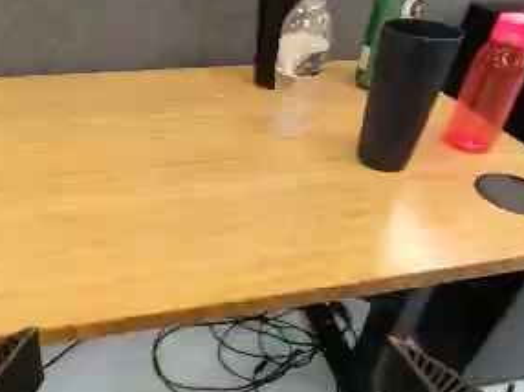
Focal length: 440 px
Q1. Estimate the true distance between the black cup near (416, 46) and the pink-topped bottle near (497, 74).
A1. around 16.3 cm

